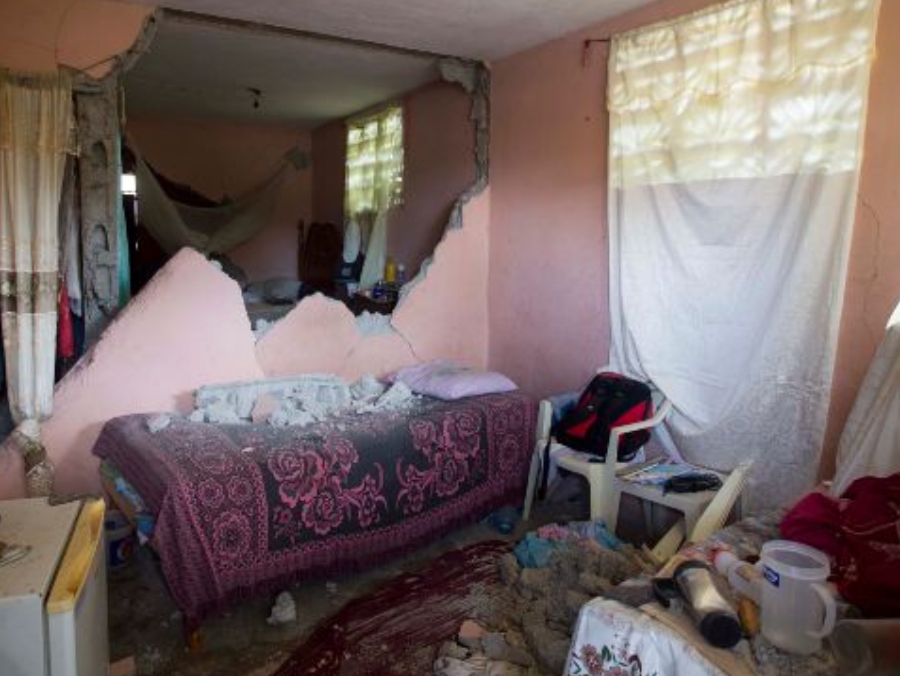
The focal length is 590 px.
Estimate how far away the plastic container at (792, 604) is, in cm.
113.7
